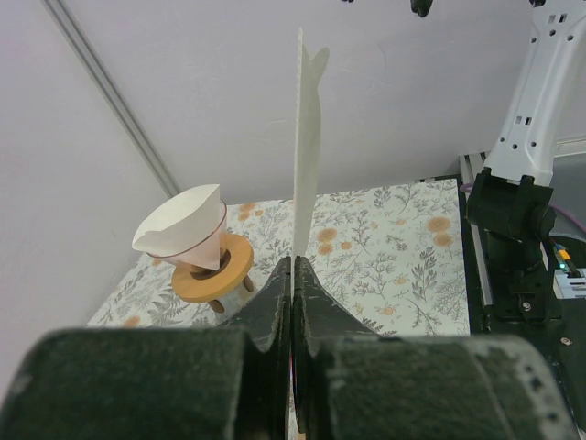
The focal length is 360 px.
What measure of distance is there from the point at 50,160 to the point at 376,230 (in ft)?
2.12

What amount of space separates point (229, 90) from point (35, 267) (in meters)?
0.51

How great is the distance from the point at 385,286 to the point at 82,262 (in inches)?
24.09

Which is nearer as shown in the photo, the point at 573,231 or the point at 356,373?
the point at 356,373

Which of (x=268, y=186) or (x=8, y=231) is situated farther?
(x=268, y=186)

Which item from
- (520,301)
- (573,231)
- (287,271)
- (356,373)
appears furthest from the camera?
(573,231)

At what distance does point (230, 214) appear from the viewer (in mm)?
875

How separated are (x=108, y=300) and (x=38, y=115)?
39.3 cm

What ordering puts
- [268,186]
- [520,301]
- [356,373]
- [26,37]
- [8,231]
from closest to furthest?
[356,373] → [520,301] → [8,231] → [26,37] → [268,186]

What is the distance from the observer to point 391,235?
633 mm

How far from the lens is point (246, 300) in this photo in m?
0.52

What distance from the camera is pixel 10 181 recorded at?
63.2 cm

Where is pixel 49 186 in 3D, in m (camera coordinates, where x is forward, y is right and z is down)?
(0.694, -0.486, -0.067)

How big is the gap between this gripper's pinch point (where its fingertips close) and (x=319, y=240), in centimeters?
53.9

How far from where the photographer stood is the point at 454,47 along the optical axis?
2.050 ft

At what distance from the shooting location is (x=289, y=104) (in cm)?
76.1

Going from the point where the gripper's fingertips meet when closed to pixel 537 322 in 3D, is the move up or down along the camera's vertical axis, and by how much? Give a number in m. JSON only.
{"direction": "down", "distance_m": 0.102}

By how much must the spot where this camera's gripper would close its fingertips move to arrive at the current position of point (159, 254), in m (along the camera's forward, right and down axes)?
(0.277, -0.163, 0.020)

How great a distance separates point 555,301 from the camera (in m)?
0.43

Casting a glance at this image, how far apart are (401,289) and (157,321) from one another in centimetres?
44.0

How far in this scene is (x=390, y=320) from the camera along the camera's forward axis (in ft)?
1.64

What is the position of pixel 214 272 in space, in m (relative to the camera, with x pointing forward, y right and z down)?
(0.480, -0.112, 0.069)

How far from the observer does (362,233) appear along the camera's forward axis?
0.66 m

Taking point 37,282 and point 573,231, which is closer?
point 573,231

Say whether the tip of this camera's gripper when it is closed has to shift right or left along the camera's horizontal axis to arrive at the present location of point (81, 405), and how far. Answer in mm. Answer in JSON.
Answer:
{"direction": "left", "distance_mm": 16}

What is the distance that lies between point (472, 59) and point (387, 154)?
0.781ft

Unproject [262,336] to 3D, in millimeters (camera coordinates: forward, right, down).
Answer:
(70, -7, 23)
